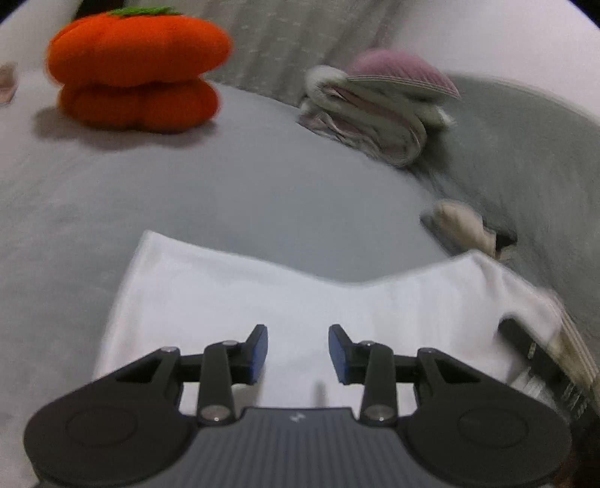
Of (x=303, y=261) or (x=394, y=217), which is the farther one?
(x=394, y=217)

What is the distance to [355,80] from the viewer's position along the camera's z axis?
0.780m

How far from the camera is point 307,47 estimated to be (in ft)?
6.166

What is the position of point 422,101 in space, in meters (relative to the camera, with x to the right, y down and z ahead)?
(0.469, -0.595, 0.848)

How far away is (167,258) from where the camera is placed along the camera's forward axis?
0.200 m

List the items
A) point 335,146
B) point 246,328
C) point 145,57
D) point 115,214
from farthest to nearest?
point 335,146
point 145,57
point 115,214
point 246,328

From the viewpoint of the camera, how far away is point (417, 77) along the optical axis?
2.296 feet

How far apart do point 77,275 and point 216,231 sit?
0.474 feet

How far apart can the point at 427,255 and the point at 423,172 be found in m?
0.678

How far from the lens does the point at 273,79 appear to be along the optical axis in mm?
2032

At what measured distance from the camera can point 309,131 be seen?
883mm

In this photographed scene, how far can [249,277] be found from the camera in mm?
223

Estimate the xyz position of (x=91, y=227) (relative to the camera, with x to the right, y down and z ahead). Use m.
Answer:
(-0.180, -0.032, 0.204)

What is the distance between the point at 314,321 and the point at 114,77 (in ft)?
1.416

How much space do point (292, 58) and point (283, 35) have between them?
0.231 m

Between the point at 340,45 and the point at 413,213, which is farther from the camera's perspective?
the point at 340,45

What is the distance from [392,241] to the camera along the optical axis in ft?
1.426

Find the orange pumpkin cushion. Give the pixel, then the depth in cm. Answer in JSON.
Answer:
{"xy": [138, 67], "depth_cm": 29.5}
